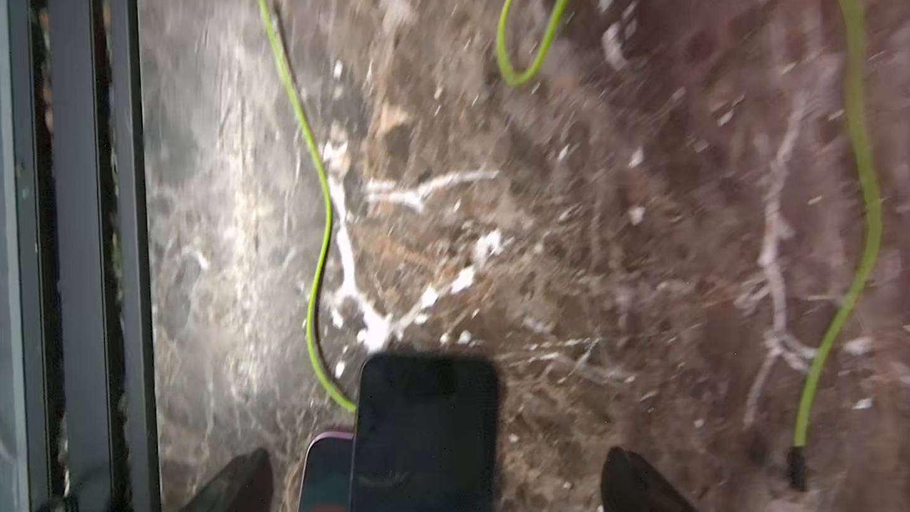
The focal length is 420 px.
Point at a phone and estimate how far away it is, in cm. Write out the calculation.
Position in the image: (421, 487)
Opposite edges: (352, 475), (493, 482)
Size in the image = √((493 − 352)² + (482 − 475)²) = 141 px
Physical size ≈ 7.3 cm
Distance from the camera = focal length × physical size / size in the image = 420 × 7.3 / 141 = 21.7 cm
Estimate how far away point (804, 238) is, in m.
0.234
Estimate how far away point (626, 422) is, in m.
0.228
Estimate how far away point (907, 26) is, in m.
0.238
